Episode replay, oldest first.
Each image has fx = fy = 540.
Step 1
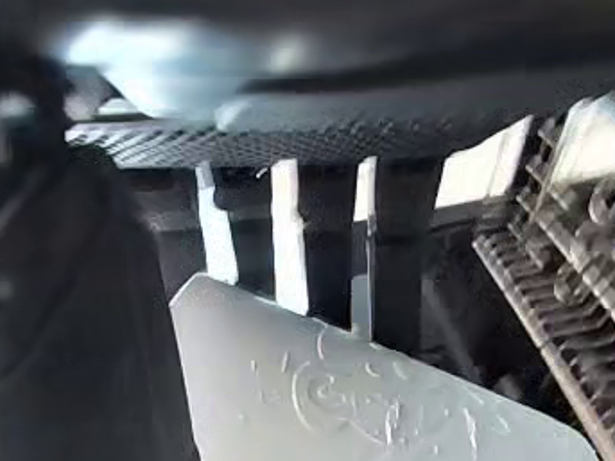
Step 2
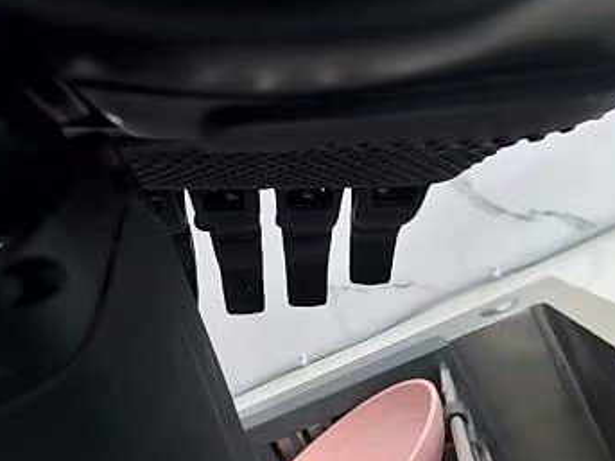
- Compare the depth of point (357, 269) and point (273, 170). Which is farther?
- Point (357, 269)
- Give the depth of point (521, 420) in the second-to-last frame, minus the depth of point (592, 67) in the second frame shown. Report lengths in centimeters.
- 3.5 centimetres
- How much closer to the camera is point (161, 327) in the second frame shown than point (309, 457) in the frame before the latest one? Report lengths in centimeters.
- 2.4 centimetres
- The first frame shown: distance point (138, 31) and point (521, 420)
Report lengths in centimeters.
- 9.1 centimetres
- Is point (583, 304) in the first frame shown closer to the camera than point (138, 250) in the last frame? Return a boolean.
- False
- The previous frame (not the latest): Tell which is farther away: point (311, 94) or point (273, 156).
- Point (273, 156)
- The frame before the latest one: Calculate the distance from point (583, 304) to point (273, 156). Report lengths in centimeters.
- 61.2 centimetres
